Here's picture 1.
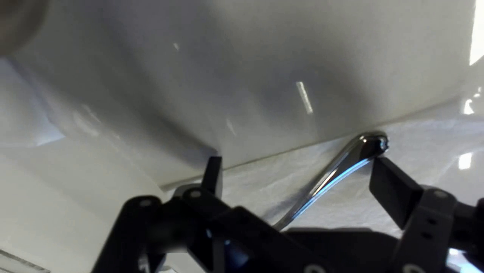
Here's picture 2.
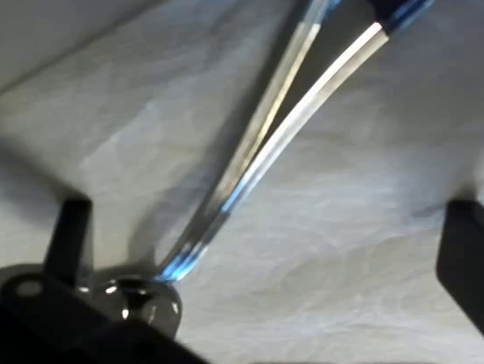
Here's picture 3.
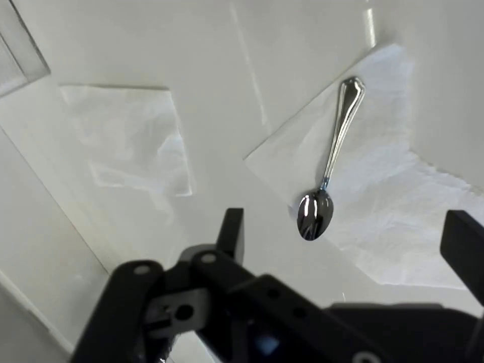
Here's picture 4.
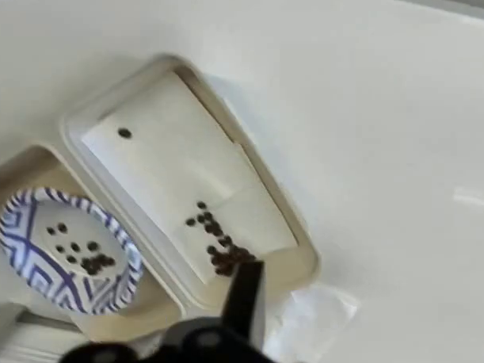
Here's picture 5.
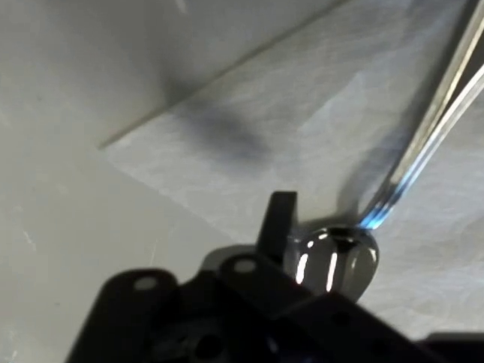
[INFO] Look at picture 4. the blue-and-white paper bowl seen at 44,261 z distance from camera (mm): 586
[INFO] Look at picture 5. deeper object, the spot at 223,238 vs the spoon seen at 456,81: spot at 223,238
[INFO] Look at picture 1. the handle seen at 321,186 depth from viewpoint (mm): 173
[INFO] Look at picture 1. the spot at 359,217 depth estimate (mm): 203
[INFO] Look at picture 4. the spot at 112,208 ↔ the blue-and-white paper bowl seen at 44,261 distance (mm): 100
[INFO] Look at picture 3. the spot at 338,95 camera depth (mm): 297
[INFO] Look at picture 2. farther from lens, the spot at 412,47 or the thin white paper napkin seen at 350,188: thin white paper napkin seen at 350,188
